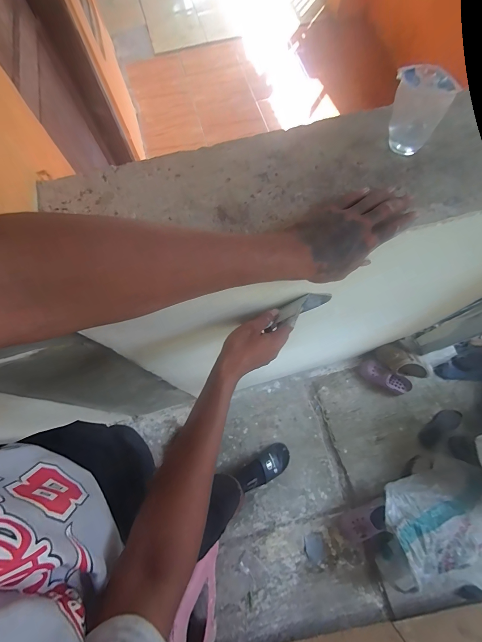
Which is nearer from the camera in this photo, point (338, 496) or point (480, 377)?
point (338, 496)

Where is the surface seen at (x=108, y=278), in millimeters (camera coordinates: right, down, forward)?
(-90, -29, 193)

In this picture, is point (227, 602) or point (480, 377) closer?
point (227, 602)

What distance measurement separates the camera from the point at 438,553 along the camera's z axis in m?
0.99

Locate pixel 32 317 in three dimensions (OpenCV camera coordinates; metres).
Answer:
(-0.126, -0.002, 0.173)

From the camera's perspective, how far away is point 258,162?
41.3 centimetres

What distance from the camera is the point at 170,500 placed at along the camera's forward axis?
0.33m

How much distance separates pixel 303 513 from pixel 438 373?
88.2 centimetres

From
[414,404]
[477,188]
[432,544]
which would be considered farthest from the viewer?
[414,404]

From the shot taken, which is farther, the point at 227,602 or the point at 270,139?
the point at 227,602

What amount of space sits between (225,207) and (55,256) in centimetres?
26.2

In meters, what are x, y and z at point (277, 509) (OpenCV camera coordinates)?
(0.148, 0.777, 1.181)

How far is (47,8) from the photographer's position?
0.94 m

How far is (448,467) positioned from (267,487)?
73.7 centimetres

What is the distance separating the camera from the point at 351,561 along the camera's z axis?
1113 mm

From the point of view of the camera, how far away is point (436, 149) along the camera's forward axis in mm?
415

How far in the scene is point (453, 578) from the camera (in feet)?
3.62

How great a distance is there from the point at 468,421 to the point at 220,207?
150.8cm

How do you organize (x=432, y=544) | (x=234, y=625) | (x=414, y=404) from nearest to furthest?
(x=432, y=544), (x=234, y=625), (x=414, y=404)

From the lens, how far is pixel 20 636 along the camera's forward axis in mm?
183

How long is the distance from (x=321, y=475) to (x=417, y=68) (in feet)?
4.27

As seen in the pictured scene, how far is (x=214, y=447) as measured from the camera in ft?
1.18

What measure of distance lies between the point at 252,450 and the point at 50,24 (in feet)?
5.74
